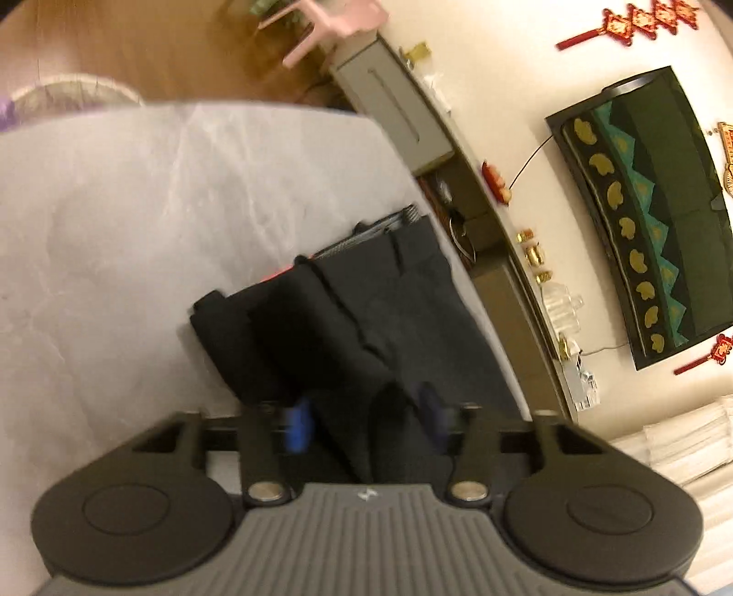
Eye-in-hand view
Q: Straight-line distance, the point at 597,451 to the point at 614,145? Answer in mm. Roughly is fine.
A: about 1726 mm
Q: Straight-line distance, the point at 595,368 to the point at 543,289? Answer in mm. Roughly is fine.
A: about 641 mm
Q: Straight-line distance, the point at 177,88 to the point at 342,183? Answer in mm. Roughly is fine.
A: about 1037 mm
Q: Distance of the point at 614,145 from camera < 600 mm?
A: no
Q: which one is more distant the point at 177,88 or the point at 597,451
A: the point at 177,88
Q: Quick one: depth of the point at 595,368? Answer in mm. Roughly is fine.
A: about 1718 mm
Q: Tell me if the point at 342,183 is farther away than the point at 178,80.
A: no
